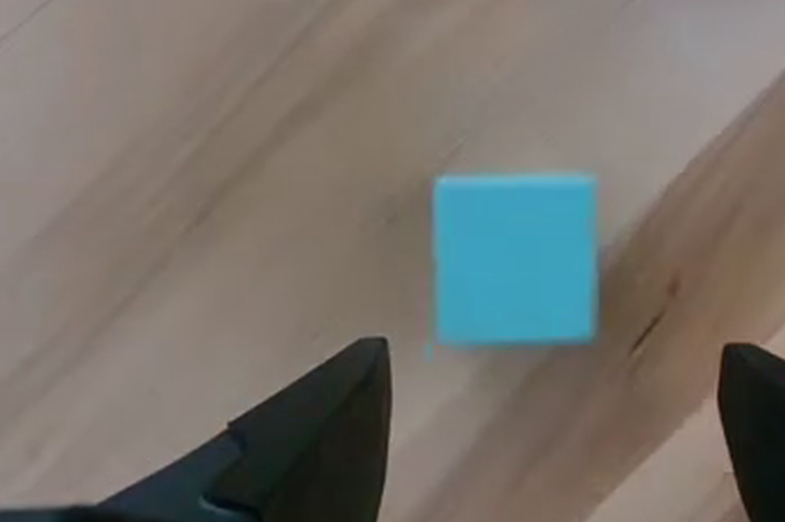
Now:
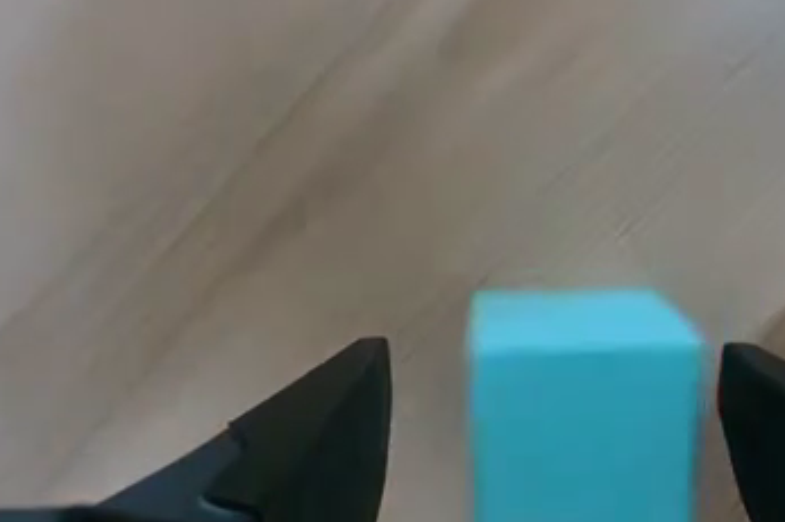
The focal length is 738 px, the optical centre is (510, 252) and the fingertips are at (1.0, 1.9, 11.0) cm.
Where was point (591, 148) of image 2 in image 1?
[518, 68]
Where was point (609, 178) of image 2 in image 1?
[531, 90]
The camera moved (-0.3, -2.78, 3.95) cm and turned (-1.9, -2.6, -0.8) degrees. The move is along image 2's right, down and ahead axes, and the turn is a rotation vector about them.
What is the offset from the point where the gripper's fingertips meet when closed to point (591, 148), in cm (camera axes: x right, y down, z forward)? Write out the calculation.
Match in image 1: (518, 68)
Lens distortion: small
Without the rotation = (518, 68) rotated by (1.9, 2.6, 0.8) degrees = (555, 42)
Shift in y = 42 - 148 = -106 px
Pixels from centre = 42 - 252 = -210 px
Depth = (focal length * move down - pixels from centre * move ahead) / shift = (738 * (-2.78) - (-210) * 3.95) / (-106) = (-2051.64 - (-829.5)) / (-106) = -1222.14 / (-106) = 11.5 cm
Right of the camera = (x - centre x) * depth / focal length = (591 - 510) * 11.5 / 738 = 1.3 cm
Down from the camera = (y - centre y) * depth / focal length = (148 - 252) * 11.5 / 738 = -1.6 cm
From the fingertips = (right, down, depth) - fingertips = (1.3, -1.6, 11.5) - (1.0, 1.9, 11.0) = (0.3, -3.5, 0.5) cm
If I closed now, would that point be between the fingertips? no
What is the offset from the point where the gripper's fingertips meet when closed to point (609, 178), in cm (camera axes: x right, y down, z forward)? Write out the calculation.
Match in image 1: (531, 90)
Lens distortion: small
Without the rotation = (531, 90) rotated by (1.9, 2.6, 0.8) degrees = (567, 64)
Shift in y = 64 - 178 = -114 px
Pixels from centre = 64 - 252 = -188 px
Depth = (focal length * move down - pixels from centre * move ahead) / shift = (738 * (-2.78) - (-188) * 3.95) / (-114) = (-2051.64 - (-742.6)) / (-114) = -1309.04 / (-114) = 11.5 cm
Right of the camera = (x - centre x) * depth / focal length = (609 - 510) * 11.5 / 738 = 1.5 cm
Down from the camera = (y - centre y) * depth / focal length = (178 - 252) * 11.5 / 738 = -1.2 cm
From the fingertips = (right, down, depth) - fingertips = (1.5, -1.2, 11.5) - (1.0, 1.9, 11.0) = (0.5, -3.1, 0.5) cm
If I closed now, would that point be between the fingertips? no
